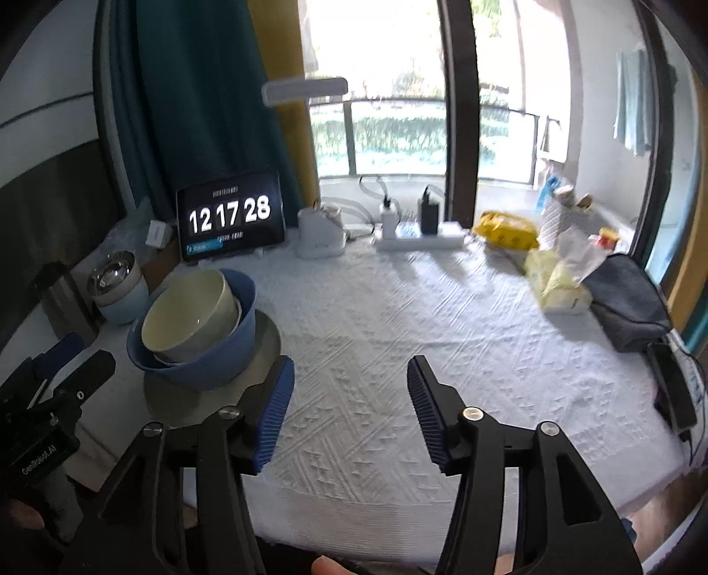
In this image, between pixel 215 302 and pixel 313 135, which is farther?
pixel 313 135

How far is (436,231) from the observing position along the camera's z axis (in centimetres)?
52.2

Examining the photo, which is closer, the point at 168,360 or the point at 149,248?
the point at 168,360

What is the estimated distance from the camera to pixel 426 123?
5.480ft

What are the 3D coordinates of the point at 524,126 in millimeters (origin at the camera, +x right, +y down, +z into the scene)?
(1380, -1287, 1542)

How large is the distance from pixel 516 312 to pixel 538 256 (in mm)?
115

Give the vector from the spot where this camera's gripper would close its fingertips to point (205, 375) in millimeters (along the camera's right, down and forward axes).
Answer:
(-137, 45, 91)

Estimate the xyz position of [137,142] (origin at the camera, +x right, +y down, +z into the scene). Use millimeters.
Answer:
(-522, -361, 442)

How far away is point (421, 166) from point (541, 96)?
49.90 inches

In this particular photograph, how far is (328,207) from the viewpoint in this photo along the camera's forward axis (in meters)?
0.564

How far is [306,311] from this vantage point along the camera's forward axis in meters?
0.405

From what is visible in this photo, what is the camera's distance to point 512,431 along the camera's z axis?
69mm

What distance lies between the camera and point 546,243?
1.589ft

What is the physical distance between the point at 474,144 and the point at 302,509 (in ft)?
2.435

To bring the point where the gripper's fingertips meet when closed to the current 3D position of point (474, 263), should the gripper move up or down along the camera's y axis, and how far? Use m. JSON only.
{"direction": "up", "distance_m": 0.084}

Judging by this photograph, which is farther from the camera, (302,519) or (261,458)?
(302,519)

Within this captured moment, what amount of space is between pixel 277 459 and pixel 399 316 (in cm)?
24.7

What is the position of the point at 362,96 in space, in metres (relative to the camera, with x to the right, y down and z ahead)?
(0.088, -1.375, 1.587)

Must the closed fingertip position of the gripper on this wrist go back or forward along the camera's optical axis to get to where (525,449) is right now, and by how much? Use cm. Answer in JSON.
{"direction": "back", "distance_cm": 6.8}

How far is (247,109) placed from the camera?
0.438 metres

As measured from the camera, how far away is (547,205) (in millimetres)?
460

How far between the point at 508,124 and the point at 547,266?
1958 mm

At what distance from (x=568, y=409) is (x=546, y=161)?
7.295 feet

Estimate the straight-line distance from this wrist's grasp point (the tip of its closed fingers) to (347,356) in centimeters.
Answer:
20.6

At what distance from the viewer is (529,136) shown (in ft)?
5.189

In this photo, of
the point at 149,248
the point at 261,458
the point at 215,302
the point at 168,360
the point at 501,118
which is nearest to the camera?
the point at 261,458

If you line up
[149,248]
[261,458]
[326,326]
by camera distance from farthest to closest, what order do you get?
[149,248], [326,326], [261,458]
